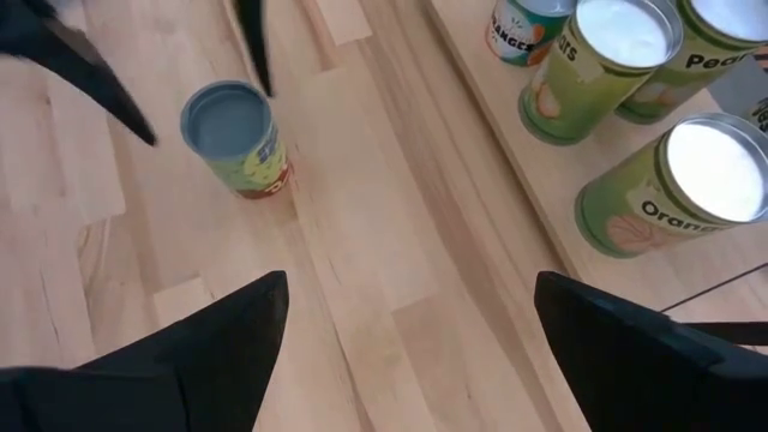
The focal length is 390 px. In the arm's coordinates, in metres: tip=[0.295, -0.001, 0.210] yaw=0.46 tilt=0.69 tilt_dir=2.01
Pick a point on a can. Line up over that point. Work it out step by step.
Can: pixel (684, 191)
Where the gripper would land: (389, 330)
Error right in the picture ≈ 0.153 m
Error up in the picture ≈ 0.064 m
Picture right, in the arm's axes = (cos(yaw), sin(yaw)) = (cos(0.46), sin(0.46)) = (0.896, 0.444)
Picture up, in the arm's axes = (-sin(yaw), cos(yaw)) = (-0.444, 0.896)
Move = error right × picture right + error up × picture up = 0.153 × (0.896, 0.444) + 0.064 × (-0.444, 0.896) = (0.109, 0.125) m
New position = tip + move = (0.295, -0.001) + (0.109, 0.125) = (0.404, 0.124) m
Distance to move = √(0.109² + 0.125²) = 0.166 m
Lined up already (within 0.02 m)? 0.166 ≥ 0.02, so no
